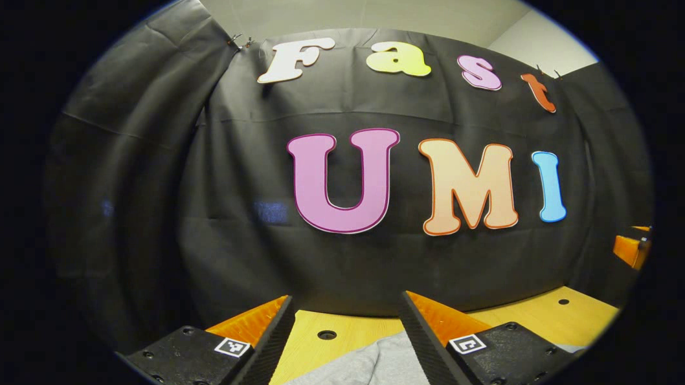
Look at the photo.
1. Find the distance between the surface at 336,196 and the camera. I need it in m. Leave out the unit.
0.586
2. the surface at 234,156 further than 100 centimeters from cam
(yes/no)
no
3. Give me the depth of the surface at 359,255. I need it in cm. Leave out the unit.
56.3
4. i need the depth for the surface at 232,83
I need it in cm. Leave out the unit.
67.7
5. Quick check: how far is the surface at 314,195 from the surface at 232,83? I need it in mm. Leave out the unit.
675
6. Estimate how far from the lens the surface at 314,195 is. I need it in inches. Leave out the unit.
23.2
